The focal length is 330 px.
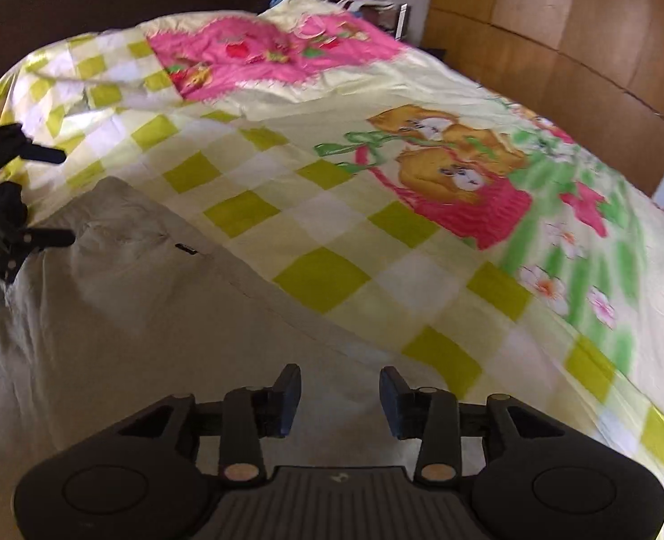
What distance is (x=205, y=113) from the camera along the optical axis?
1.457 ft

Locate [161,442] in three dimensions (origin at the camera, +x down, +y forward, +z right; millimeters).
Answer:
(36, 58, -36)

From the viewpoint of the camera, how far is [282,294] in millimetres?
242

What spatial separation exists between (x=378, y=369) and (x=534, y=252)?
224 millimetres

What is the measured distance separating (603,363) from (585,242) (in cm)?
18.1

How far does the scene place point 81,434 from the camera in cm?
14.7

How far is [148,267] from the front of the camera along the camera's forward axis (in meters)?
0.248

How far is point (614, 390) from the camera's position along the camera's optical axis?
0.197 metres

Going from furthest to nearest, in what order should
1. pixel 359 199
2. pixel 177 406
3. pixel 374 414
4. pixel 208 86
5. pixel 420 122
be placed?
pixel 208 86
pixel 420 122
pixel 359 199
pixel 374 414
pixel 177 406

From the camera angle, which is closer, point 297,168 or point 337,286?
point 337,286

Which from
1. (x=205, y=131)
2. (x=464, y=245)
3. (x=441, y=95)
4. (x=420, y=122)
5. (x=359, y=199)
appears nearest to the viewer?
(x=464, y=245)

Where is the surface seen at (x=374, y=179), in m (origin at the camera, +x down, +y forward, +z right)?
(-0.102, 0.368, 0.047)

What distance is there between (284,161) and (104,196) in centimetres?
21.7

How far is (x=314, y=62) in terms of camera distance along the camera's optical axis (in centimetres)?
69.4

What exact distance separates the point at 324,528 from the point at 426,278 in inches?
9.61

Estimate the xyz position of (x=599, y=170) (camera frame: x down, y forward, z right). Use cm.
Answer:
(-24.3, 55.8, 60.7)

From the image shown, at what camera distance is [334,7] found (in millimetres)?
905

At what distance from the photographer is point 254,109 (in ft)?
1.586

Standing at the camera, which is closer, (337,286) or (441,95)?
(337,286)

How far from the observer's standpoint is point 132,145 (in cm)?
37.7

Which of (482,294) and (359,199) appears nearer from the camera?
(482,294)

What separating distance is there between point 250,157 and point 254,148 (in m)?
0.019

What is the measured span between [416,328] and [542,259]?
0.584 feet
